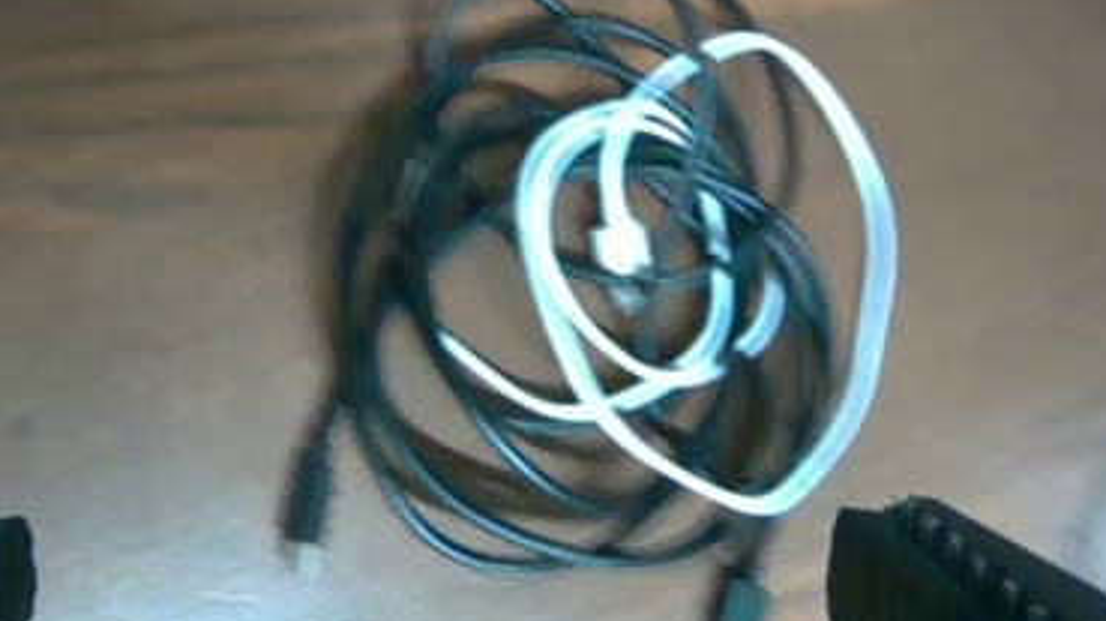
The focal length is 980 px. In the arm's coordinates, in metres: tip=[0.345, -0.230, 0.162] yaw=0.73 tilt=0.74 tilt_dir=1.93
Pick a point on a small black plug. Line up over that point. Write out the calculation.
Small black plug: at (313, 487)
Going straight down, the gripper lands at: (223, 488)
Gap right in the image: about 0.023 m
Gap up in the image: about 0.000 m
Image right, in the arm's axes = (cos(yaw), sin(yaw)) = (cos(0.73), sin(0.73)) = (0.745, 0.667)
Image up, in the arm's axes = (-sin(yaw), cos(yaw)) = (-0.667, 0.745)
Move = gap right * image right + gap up * image up = 0.023 * (0.745, 0.667) + 0.000 * (-0.667, 0.745) = (0.017, 0.015) m
Target = tip + move = (0.345, -0.230) + (0.017, 0.015) = (0.362, -0.215) m
Distance to move = sqrt(0.017^2 + 0.015^2) = 0.023 m
Lined up to begin with (within 0.02 m)? 0.023 >= 0.02, so no
